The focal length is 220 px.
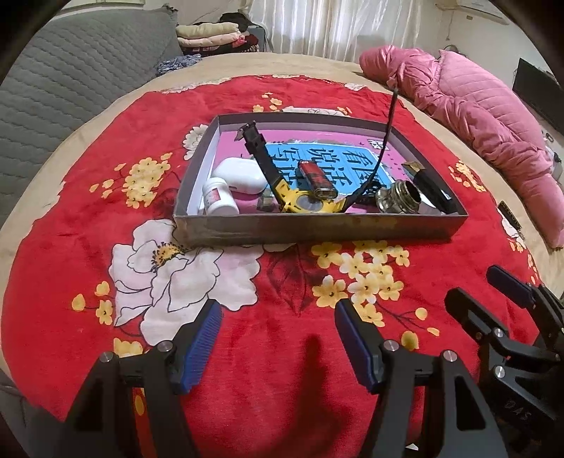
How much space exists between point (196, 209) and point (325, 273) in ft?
0.45

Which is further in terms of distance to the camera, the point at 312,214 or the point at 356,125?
the point at 356,125

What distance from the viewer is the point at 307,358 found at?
0.439ft

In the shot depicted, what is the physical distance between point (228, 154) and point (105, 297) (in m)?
0.22

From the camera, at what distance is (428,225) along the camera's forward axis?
0.592 feet

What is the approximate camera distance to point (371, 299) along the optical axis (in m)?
0.17

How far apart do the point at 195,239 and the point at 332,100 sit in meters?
0.47

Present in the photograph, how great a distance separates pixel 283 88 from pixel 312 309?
50.7 cm

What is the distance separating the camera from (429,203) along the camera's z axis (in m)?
0.20

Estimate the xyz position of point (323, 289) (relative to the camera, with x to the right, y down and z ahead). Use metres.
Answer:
(0.035, 0.035, 0.169)

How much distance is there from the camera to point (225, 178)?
202 millimetres

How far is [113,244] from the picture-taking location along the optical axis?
6.42 inches

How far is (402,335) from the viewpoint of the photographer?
140 millimetres

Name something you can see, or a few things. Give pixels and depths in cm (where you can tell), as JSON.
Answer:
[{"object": "shallow rectangular tray", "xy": [317, 229], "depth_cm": 17.5}, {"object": "white oval earbud case", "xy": [241, 175], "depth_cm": 20.2}, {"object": "small white pill bottle", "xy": [219, 202], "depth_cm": 16.8}, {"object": "red floral blanket", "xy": [88, 218]}, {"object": "round metal ring fitting", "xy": [400, 197]}, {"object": "red lighter", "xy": [316, 179], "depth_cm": 19.5}]

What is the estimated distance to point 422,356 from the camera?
66mm

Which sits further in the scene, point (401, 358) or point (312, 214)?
point (312, 214)

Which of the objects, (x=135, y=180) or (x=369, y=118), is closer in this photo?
(x=135, y=180)

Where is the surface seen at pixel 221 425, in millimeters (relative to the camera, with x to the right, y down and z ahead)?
(-37, 116, 101)
